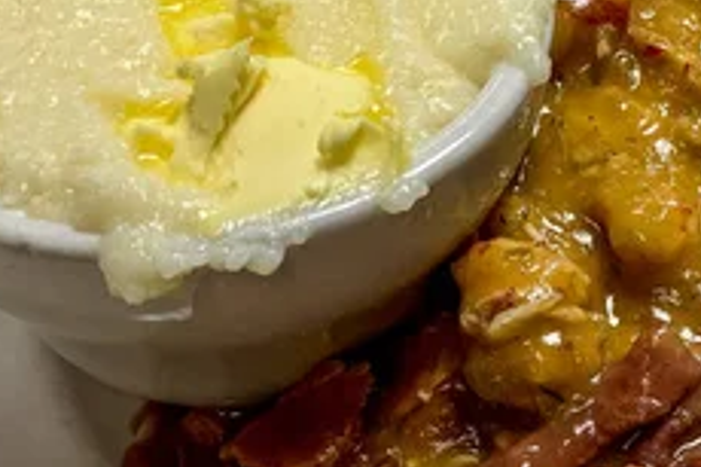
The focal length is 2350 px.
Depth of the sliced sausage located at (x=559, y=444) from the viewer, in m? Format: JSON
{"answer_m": 0.373}

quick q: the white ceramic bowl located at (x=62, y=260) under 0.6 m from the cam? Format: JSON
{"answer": true}

